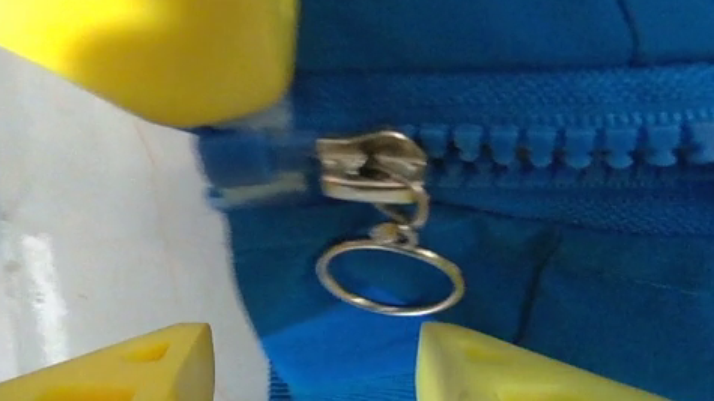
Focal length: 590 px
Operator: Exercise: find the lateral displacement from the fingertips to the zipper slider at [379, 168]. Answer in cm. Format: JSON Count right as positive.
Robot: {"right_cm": 0.7}
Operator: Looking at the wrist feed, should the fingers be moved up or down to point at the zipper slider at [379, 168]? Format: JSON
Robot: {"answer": "up"}
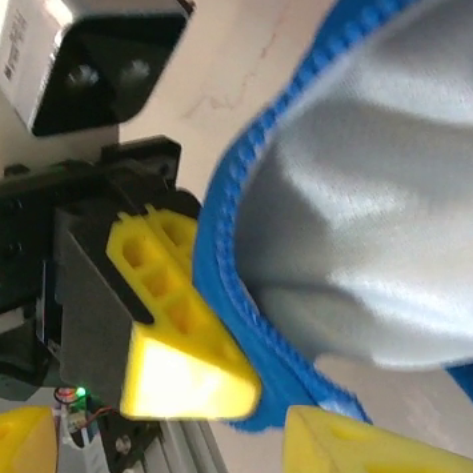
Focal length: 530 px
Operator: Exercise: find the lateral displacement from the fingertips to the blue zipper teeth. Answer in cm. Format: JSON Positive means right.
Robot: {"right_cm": 3.1}
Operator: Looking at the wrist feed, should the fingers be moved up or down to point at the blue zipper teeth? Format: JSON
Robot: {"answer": "up"}
